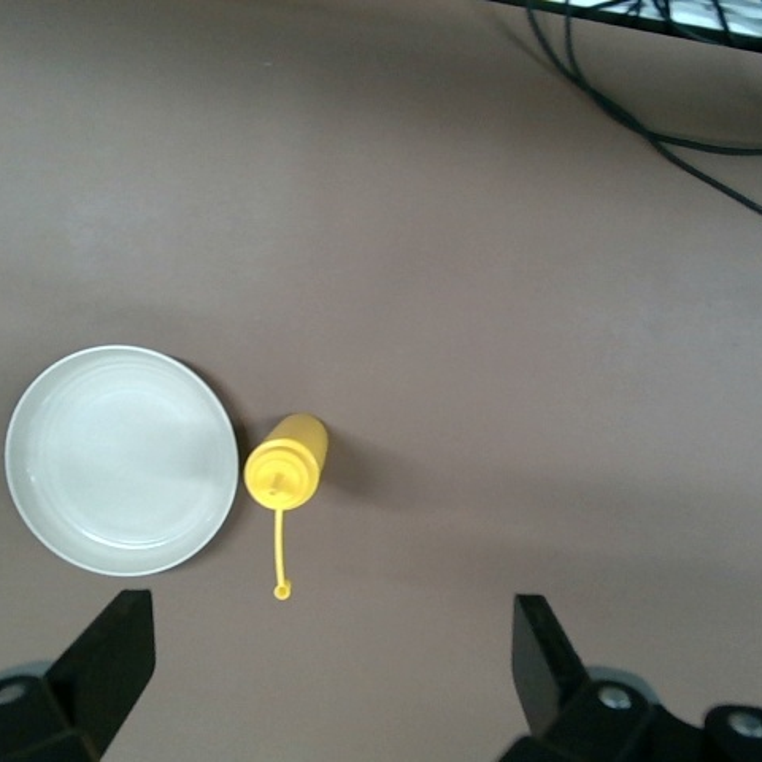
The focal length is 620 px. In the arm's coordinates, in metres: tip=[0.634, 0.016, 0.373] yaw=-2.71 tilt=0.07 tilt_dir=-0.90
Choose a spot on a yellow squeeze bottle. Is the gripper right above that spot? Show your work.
Yellow squeeze bottle: pixel (284, 464)
Going straight down, the gripper lands at: (369, 431)
Error right in the picture ≈ -0.050 m
Error up in the picture ≈ -0.001 m
Picture right, in the arm's axes = (cos(yaw), sin(yaw)) = (cos(-2.71), sin(-2.71)) = (-0.908, -0.418)
Picture up, in the arm's axes = (-sin(yaw), cos(yaw)) = (0.418, -0.908)
Move = error right * picture right + error up * picture up = -0.050 * (-0.908, -0.418) + (-0.001) * (0.418, -0.908) = (0.045, 0.022) m
Goal = tip + move = (0.634, 0.016) + (0.045, 0.022) = (0.679, 0.038) m
Length of the move = sqrt(0.045^2 + 0.022^2) = 0.050 m
Lined up (within 0.02 m)? 0.050 >= 0.02, so no
